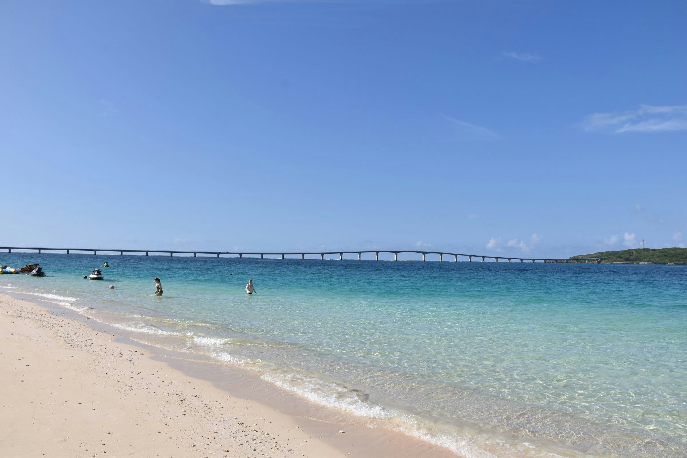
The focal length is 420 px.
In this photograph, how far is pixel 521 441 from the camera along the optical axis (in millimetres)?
6207

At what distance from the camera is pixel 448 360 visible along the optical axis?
1068 cm

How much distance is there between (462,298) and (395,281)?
61.2 feet

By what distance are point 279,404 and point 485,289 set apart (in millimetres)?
31847

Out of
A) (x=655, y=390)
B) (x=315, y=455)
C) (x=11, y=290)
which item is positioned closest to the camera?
(x=315, y=455)

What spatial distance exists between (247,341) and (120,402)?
5600 millimetres

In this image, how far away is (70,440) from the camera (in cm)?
546

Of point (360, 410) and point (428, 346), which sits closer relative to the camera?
point (360, 410)

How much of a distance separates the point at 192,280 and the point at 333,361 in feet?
112

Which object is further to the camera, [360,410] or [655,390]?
[655,390]

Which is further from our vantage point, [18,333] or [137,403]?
[18,333]

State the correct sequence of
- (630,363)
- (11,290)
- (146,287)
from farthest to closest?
(146,287) → (11,290) → (630,363)

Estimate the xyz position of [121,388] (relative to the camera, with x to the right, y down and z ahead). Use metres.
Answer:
(-4.09, 2.94, 7.67)

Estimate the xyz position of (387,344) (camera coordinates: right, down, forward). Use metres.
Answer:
(1.32, 3.45, 12.44)

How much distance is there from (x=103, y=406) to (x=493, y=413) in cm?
652

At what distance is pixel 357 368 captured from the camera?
9.78 meters

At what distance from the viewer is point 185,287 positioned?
3288 centimetres

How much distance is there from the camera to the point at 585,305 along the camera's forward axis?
80.3 feet

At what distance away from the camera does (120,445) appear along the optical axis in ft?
17.6

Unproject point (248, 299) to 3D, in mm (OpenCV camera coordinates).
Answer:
(-5552, 4118, 24344)

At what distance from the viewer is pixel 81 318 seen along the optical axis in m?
16.2

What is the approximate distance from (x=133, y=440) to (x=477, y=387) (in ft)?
20.9

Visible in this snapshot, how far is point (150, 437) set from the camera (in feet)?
18.6
